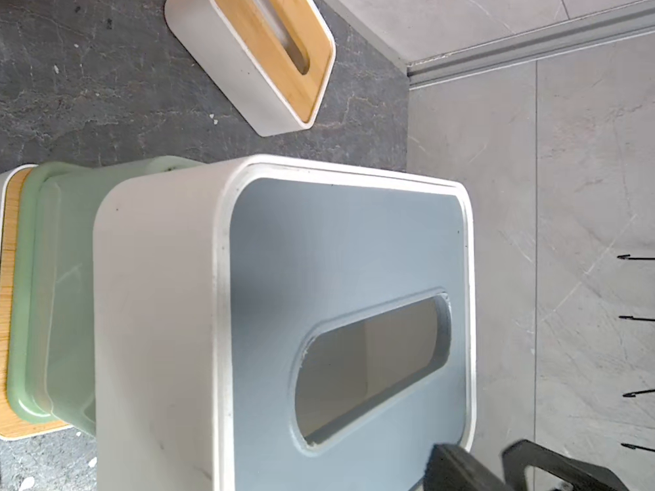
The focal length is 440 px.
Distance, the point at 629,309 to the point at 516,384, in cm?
17.6
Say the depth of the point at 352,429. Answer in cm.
15.1
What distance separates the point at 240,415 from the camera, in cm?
10.7
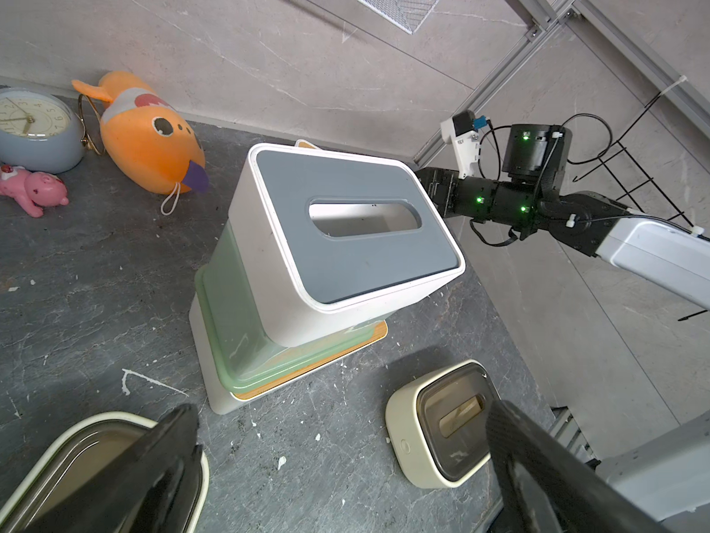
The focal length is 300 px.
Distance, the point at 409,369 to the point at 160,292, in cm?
38.9
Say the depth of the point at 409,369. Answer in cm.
51.8
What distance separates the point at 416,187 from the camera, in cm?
29.6
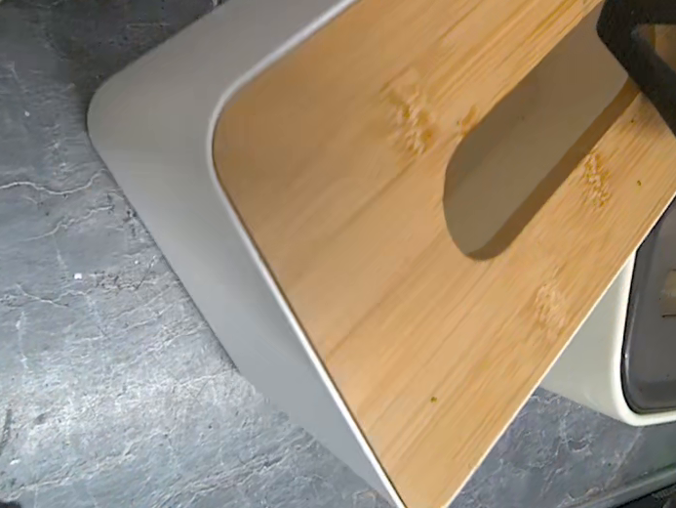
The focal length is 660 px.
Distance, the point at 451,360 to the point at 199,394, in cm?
10.9
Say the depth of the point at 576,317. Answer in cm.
21.2
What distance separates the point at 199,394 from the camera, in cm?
24.9
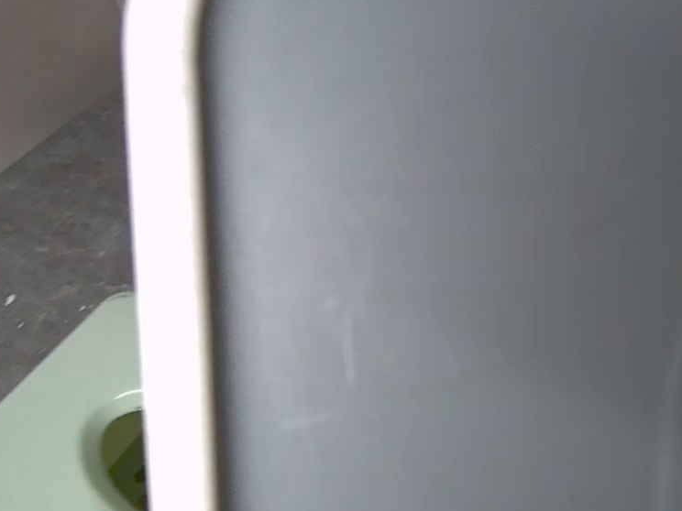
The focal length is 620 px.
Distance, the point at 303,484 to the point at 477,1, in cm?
3.8
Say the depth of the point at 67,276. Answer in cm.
59.9
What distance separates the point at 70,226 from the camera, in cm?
64.2
